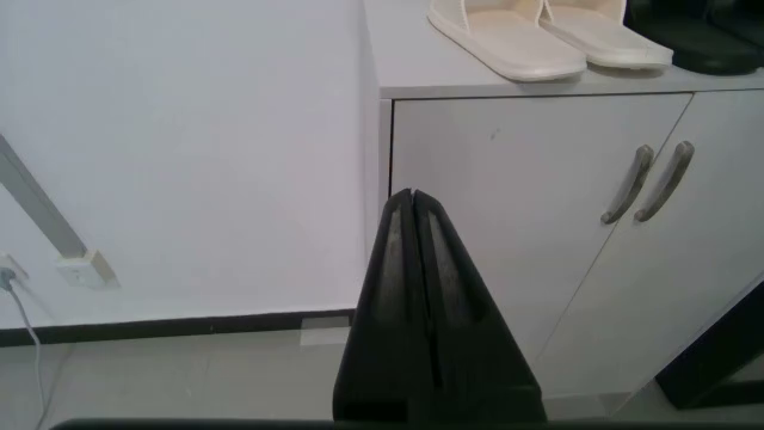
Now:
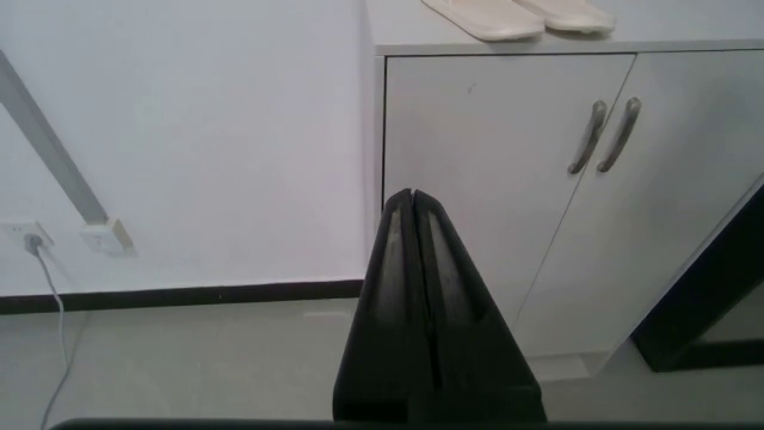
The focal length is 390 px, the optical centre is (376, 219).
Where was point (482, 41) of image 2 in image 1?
[511, 80]
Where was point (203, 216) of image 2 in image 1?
[190, 247]
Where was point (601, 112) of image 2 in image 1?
[646, 157]
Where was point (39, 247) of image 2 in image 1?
[12, 281]
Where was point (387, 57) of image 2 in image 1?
[394, 101]
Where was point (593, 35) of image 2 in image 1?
[644, 72]
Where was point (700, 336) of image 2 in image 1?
[730, 376]
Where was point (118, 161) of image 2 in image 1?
[95, 192]
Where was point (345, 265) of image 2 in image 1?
[342, 294]
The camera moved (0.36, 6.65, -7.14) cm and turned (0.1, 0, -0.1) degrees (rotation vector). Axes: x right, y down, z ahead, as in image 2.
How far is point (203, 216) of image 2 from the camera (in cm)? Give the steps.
Same point in image 1: (190, 247)
Lens distortion: small
With the camera's turn undone = (190, 247) rotated by (-0.1, 0, 0.1) degrees = (190, 247)
Parallax in y = 247 − 216 = 31 px
Pixels from centre = 247 − 219 = 28 px
Depth = (focal length × move down − pixels from centre × move ahead) ÷ parallax = (390 × 6.65 − 28 × (-7.14)) ÷ 31 = (2593.5 − (-199.92)) ÷ 31 = 2793.42 ÷ 31 = 90.1 cm
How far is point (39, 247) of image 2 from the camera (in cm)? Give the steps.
Same point in image 1: (12, 281)
Lens distortion: small
With the camera's turn undone = (12, 281) rotated by (-0.1, 0, 0.1) degrees = (12, 281)
Parallax in y = 281 − 247 = 34 px
Pixels from centre = 281 − 219 = 62 px
Depth = (focal length × move down − pixels from centre × move ahead) ÷ parallax = (390 × 6.65 − 62 × (-7.14)) ÷ 34 = (2593.5 − (-442.68)) ÷ 34 = 3036.18 ÷ 34 = 89.3 cm
